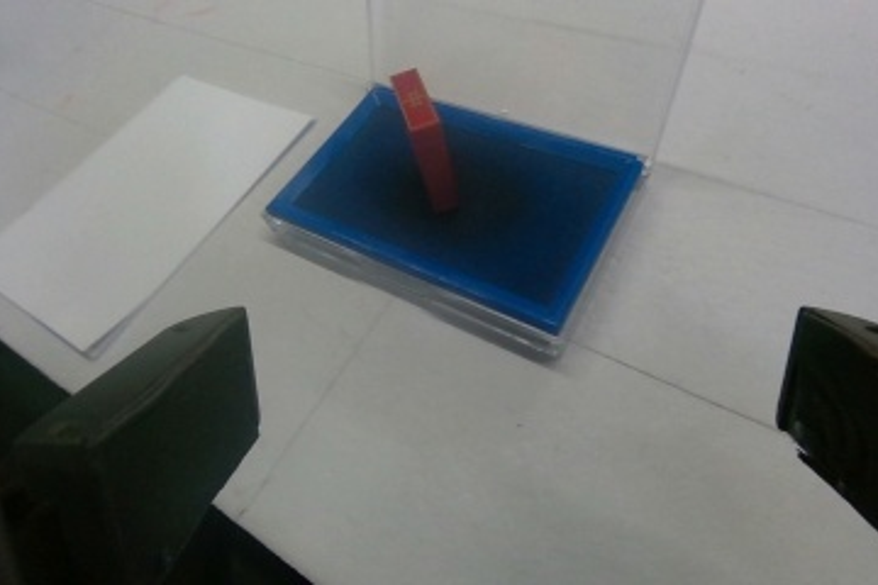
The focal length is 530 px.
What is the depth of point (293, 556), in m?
0.16
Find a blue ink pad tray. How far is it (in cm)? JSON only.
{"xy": [491, 262], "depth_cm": 19.2}
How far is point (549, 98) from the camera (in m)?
0.24
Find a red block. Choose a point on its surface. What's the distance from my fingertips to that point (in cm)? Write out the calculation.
Where the fingertips would meet: at (509, 322), depth ~ 11.2 cm
Red block: at (415, 103), depth ~ 17.7 cm
Forward = object depth - fingertip depth = 17.7 - 11.2 = 6.5 cm
Right of the fingertips ~ -2.6 cm
Down from the fingertips ~ -6.9 cm
Straight-line distance = sqrt(forward**2 + right**2 + down**2) = sqrt(6.5**2 + (-2.6)**2 + (-6.9)**2) = 9.8 cm
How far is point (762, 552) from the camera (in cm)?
14.8
